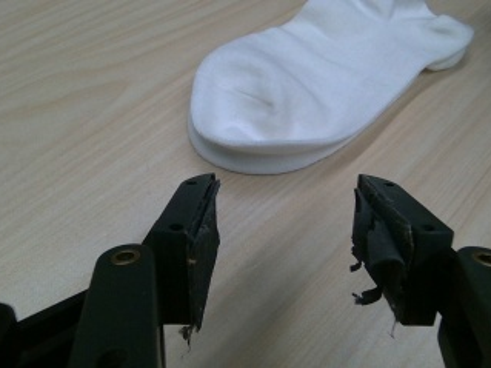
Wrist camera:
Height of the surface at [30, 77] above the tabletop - 0.0 cm
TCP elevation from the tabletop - 2.8 cm
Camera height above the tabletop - 12.8 cm
